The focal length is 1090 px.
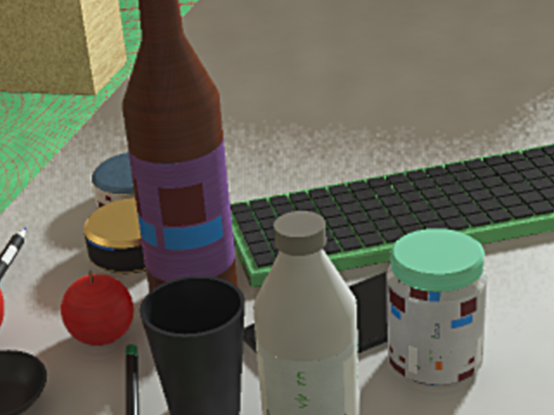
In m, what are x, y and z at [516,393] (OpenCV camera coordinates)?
(0.169, 0.133, 0.804)

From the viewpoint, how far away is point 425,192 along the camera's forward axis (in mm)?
1028

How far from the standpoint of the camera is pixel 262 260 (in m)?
0.945

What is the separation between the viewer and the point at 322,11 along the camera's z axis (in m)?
1.510

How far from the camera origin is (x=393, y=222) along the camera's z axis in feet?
3.237

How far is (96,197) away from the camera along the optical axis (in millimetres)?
1066

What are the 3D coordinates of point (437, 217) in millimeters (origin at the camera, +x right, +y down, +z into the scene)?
(139, 9, 990)

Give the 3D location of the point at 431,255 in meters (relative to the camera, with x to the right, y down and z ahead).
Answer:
(0.107, 0.034, 0.786)

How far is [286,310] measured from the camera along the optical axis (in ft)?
2.142

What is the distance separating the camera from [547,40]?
1.358 meters

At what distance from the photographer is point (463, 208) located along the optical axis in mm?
1000

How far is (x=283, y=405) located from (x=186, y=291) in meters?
0.136

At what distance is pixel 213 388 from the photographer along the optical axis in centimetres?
75.1

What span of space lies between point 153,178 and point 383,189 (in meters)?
0.281
